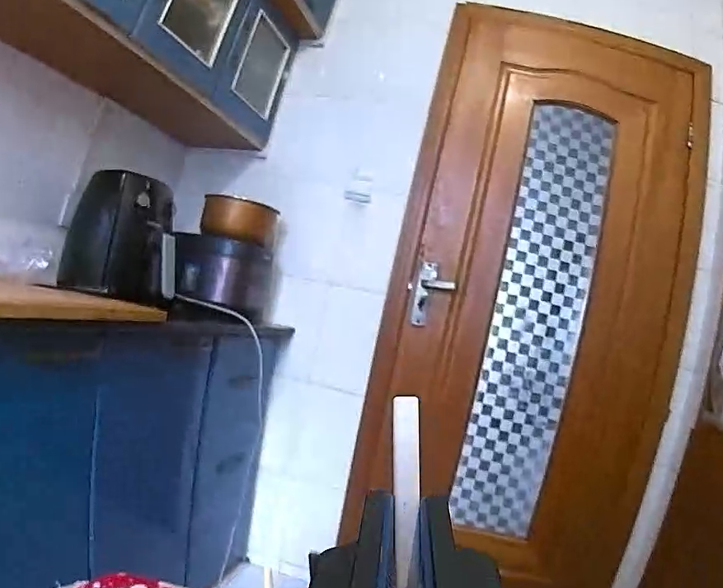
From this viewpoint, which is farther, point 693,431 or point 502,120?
point 502,120

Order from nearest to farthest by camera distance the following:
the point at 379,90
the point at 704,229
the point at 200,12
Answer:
the point at 200,12 < the point at 704,229 < the point at 379,90

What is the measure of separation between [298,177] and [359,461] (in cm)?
87.9

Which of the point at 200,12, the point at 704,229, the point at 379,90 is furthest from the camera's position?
the point at 379,90

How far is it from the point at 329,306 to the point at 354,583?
1425 millimetres

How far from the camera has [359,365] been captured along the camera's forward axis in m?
1.468

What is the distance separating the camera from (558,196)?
4.503ft

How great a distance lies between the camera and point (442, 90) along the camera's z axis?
57.71 inches

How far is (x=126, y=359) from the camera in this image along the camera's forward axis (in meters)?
0.818

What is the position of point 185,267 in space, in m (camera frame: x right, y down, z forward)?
(-0.468, -0.080, 1.309)

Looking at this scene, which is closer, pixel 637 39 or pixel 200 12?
pixel 200 12

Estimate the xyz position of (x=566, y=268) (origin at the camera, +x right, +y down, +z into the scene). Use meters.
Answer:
(0.571, -0.084, 1.351)

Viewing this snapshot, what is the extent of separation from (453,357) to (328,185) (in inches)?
25.11

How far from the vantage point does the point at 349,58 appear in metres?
1.568

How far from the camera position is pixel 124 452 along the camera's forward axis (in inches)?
33.11

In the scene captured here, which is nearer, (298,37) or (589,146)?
(589,146)

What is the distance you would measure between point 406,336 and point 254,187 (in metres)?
0.683

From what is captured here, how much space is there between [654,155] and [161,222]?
1.361 metres

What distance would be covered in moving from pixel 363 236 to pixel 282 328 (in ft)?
1.167

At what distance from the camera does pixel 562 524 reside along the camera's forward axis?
4.182 feet

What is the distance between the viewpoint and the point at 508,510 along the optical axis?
1.321 metres

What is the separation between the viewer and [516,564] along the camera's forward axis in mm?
1288

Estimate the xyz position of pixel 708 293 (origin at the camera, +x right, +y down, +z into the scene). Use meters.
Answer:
(1.000, -0.038, 1.238)
